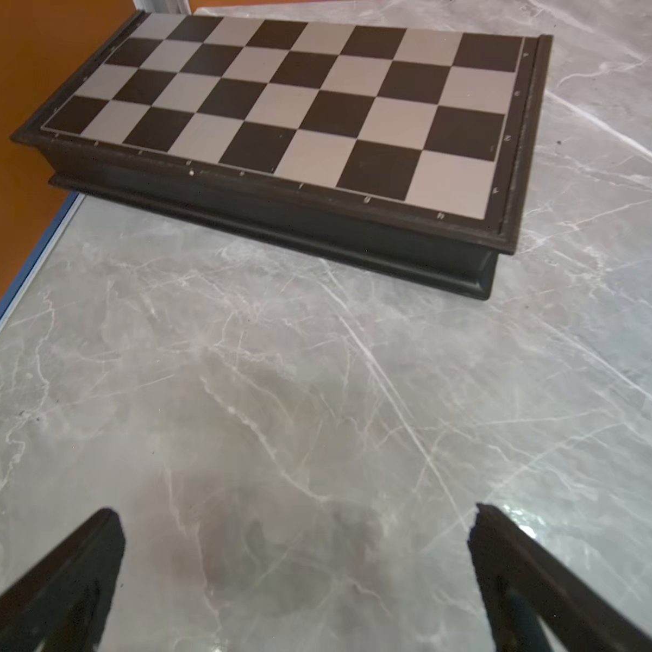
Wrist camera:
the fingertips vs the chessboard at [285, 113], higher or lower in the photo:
lower
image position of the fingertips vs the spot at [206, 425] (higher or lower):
lower
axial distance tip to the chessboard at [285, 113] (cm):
18.5
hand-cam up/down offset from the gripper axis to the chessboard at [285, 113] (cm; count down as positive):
-9.3
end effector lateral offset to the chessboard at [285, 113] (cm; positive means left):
0.8
